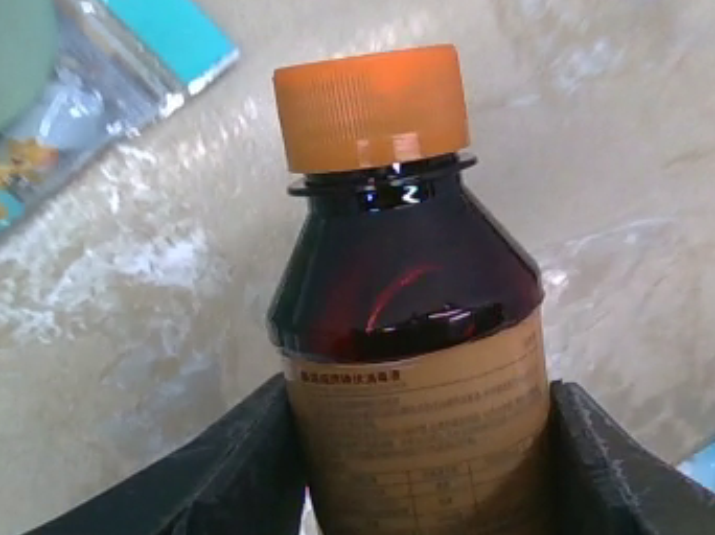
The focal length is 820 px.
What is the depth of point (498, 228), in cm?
12.7
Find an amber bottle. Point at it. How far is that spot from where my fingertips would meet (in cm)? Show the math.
Where the fingertips would meet: at (428, 394), depth ≈ 14.8 cm
Amber bottle: at (406, 331), depth ≈ 11.2 cm
Forward = object depth − fingertip depth = 11.2 − 14.8 = -3.6 cm
Right of the fingertips ≈ -0.1 cm
Down from the fingertips ≈ -1.5 cm
Total distance = √(forward² + right² + down²) = √((-3.6)² + (-0.1)² + (-1.5)²) = 3.9 cm
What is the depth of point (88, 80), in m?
0.234
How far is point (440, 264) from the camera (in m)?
0.115
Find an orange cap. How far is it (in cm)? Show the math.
Position in the image: (387, 107)
Edges: (282, 124), (463, 96)
Size in pixels = √((463 − 282)² + (124 − 96)²) = 183 px
Physical size ≈ 2.7 cm
Depth = focal length × physical size ÷ size in pixels = 820 × 2.7 ÷ 183 = 12.1 cm
